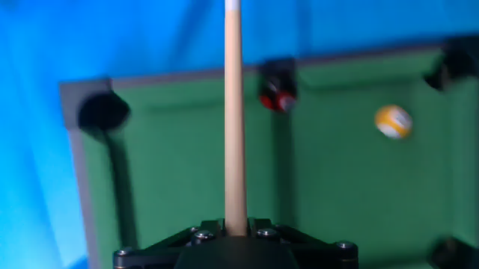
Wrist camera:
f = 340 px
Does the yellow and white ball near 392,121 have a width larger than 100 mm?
no

